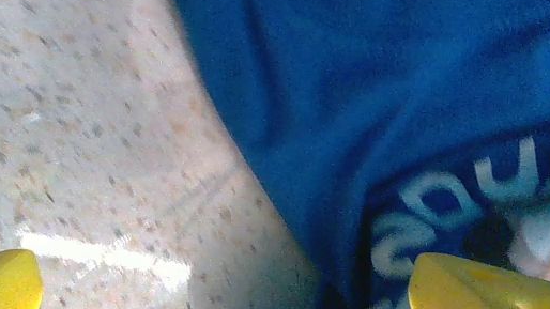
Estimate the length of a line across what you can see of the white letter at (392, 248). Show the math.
True size ≈ 2.4 cm
Opposite edges: (376, 272), (414, 217)
Size in the image = sqrt((414 - 376)^2 + (272 - 217)^2) = 67 px
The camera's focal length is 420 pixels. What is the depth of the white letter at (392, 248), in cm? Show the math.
Distance = focal length * true size / size in the image = 420 * 2.4 / 67 = 15.0 cm
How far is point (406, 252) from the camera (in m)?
0.142
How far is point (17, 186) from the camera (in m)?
0.137
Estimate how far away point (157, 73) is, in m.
0.142
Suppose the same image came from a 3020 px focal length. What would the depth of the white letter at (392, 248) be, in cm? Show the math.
Distance = focal length * true size / size in the image = 3020 * 2.4 / 67 = 108.2 cm
